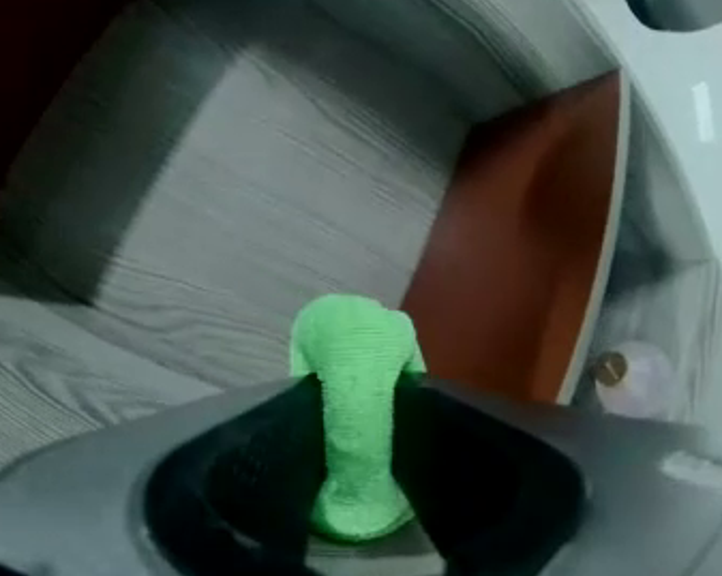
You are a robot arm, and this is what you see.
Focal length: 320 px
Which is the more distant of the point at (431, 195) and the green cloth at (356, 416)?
The point at (431, 195) is the farther one.
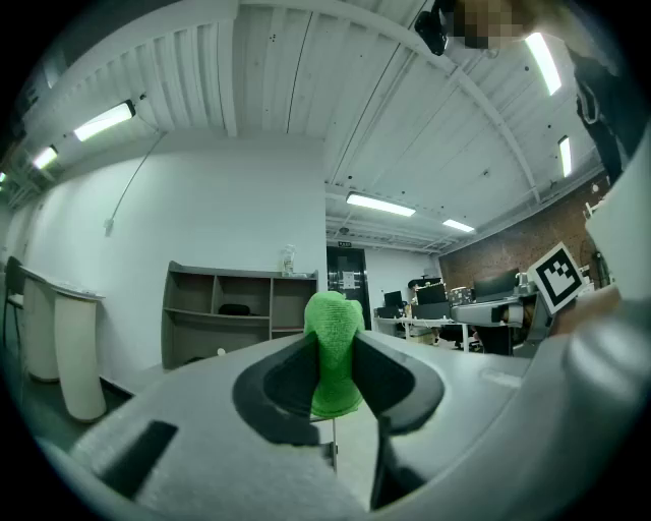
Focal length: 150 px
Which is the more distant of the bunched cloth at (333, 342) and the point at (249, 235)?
The point at (249, 235) is the farther one.
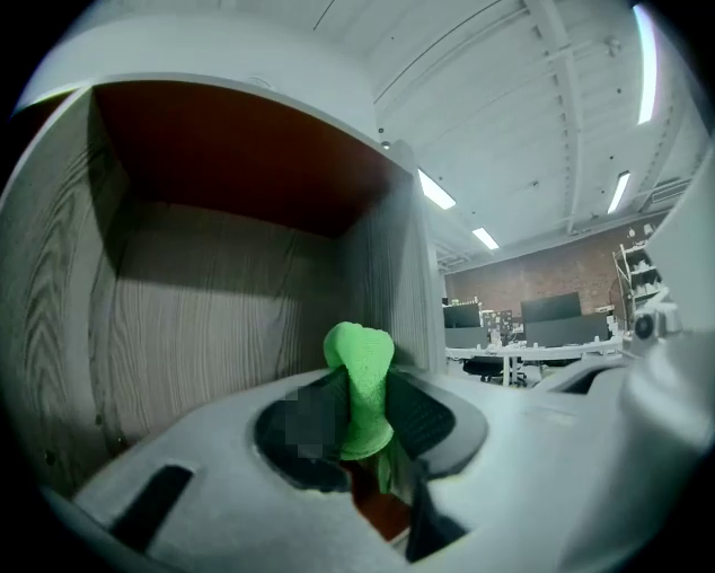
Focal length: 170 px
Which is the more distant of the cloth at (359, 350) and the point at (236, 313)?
The point at (236, 313) is the farther one.
